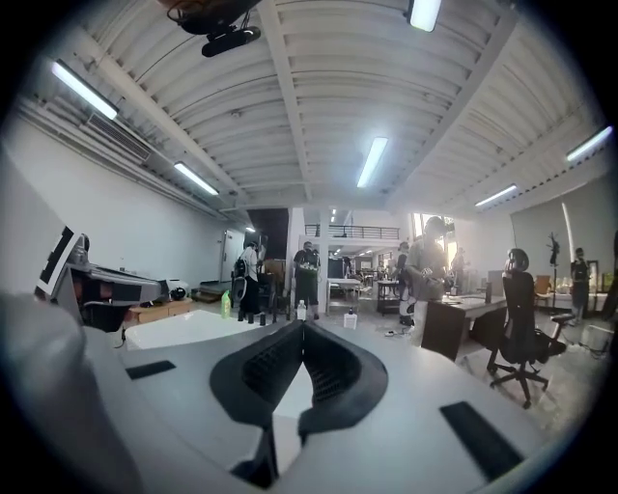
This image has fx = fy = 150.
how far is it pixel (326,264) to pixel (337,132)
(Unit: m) 2.57 m
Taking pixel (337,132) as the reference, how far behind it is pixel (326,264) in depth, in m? 1.69 m
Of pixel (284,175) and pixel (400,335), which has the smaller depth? Pixel (400,335)
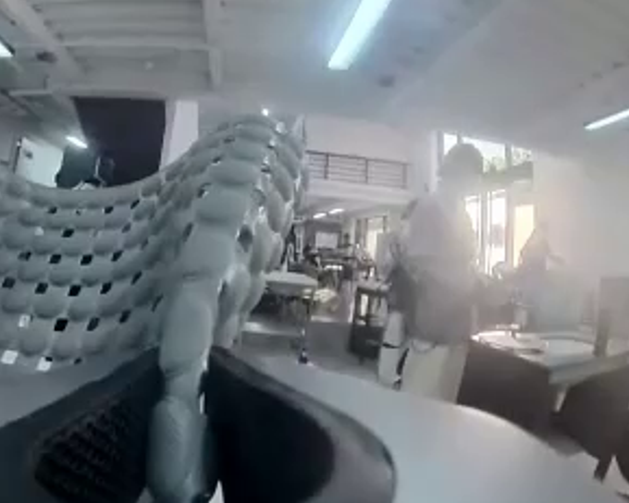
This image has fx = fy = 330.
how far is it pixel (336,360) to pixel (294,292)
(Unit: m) 0.78 m
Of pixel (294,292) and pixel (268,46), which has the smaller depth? Pixel (268,46)
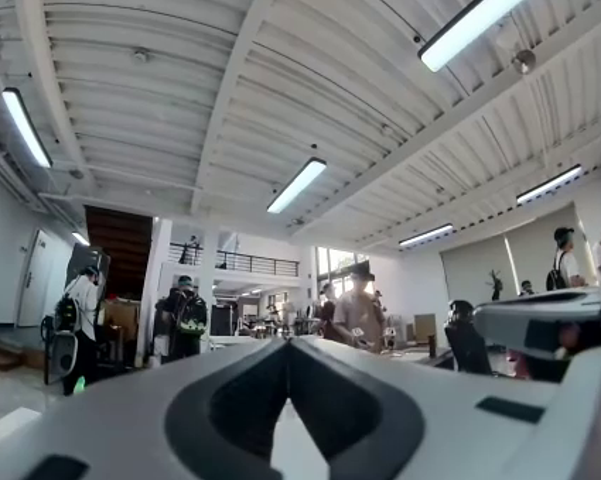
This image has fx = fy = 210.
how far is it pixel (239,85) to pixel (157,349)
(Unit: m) 2.92 m
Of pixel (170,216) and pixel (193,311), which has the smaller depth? Pixel (193,311)
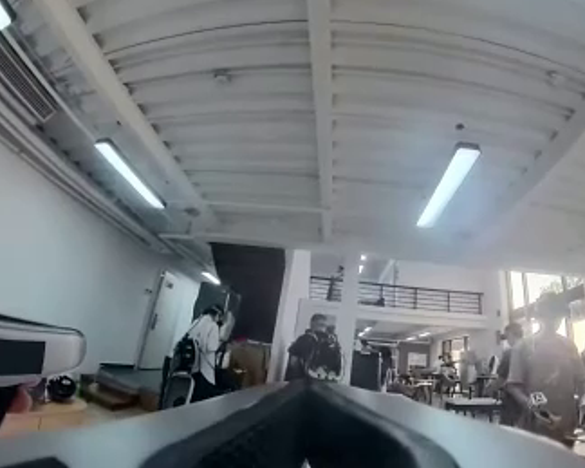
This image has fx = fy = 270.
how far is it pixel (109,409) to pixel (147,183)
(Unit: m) 2.73 m
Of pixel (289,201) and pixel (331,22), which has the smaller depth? Pixel (331,22)
